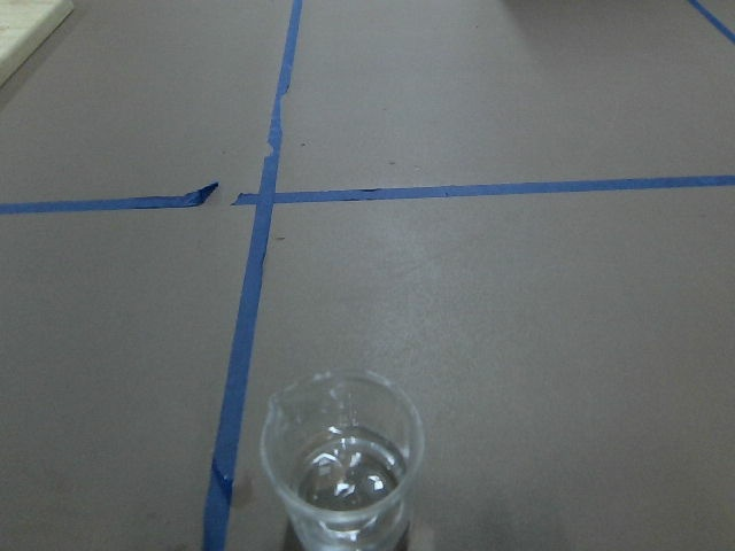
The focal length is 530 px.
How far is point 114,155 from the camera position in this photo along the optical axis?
37.0cm

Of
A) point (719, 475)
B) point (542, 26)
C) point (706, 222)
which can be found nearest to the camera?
point (719, 475)

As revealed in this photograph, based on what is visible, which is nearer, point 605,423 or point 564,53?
point 605,423

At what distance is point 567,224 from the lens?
0.313m

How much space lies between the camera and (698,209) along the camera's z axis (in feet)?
1.048

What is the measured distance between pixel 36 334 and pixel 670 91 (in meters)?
0.462

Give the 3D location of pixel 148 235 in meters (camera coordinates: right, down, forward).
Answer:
(-0.130, -0.022, 0.313)

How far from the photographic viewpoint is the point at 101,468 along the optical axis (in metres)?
0.218

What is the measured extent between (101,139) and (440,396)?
12.14 inches

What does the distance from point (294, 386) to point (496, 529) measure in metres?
0.103

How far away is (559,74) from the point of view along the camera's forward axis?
43.6 cm

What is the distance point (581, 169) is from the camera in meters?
0.349

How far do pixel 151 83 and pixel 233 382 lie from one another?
12.12 inches

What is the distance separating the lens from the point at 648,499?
0.675 feet

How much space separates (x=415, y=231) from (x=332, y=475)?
0.151 meters

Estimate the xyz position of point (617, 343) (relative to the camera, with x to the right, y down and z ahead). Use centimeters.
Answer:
(11.9, 3.4, 25.5)

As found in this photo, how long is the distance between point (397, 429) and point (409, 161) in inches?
7.67

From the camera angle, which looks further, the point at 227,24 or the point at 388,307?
the point at 227,24

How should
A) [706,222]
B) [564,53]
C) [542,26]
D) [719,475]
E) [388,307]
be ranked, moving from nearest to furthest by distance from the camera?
[719,475] → [388,307] → [706,222] → [564,53] → [542,26]

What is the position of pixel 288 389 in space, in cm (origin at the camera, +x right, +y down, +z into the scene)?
(-3.6, 5.3, 24.2)

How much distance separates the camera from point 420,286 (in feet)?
0.927

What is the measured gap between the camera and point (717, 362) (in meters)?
0.247

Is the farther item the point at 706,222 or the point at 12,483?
the point at 706,222
